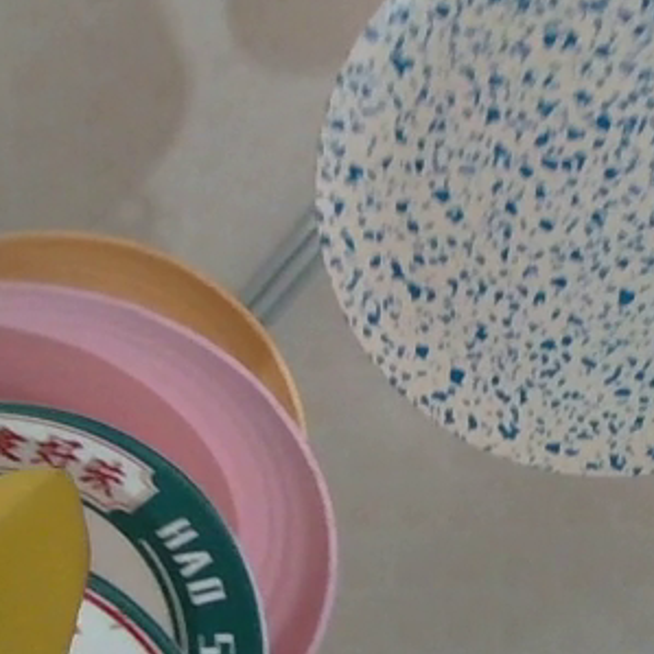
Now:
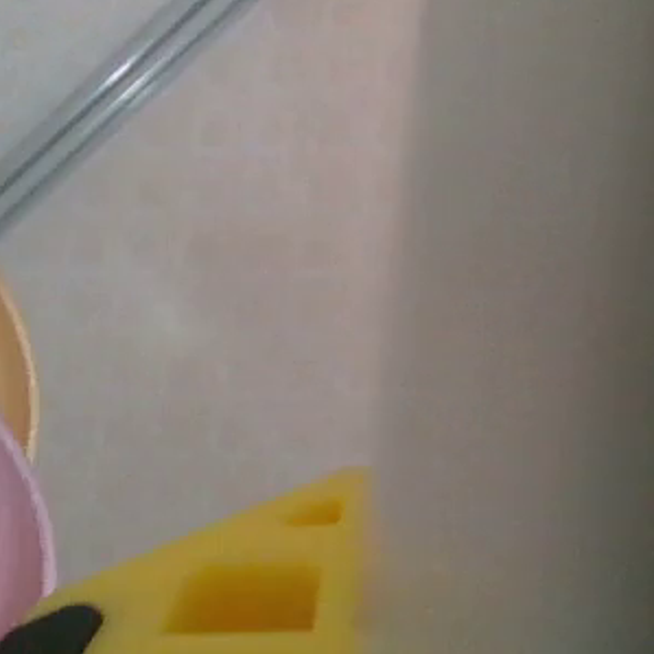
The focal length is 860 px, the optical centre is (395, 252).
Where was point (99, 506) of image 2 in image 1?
[347, 586]
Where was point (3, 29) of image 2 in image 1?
[242, 176]
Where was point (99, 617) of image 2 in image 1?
on the gripper
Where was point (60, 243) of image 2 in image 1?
[296, 353]
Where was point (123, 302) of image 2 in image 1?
[353, 399]
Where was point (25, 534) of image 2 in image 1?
[314, 519]
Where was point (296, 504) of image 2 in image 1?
on the gripper
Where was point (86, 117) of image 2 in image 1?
[309, 241]
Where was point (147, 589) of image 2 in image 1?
on the gripper
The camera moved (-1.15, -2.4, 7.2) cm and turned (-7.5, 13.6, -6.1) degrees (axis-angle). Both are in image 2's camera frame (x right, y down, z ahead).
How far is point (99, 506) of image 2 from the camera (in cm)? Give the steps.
In image 1: (347, 586)
Lens distortion: small
Without the rotation = (347, 586) rotated by (7.5, -13.6, 6.1) degrees = (112, 456)
Shift in y = 456 - 506 = -50 px
Pixels from centre = 456 - 252 = 204 px
Depth = (focal length * move down - pixels from centre * move ahead) / shift = (860 * (-2.4) - 204 * 7.2) / (-50) = (-2064 - 1468.8) / (-50) = -3532.8 / (-50) = 70.7 cm
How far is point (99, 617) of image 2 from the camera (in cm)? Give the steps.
In image 1: it moves with the camera, so can't triangulate
Depth by eye: about 6.3 cm
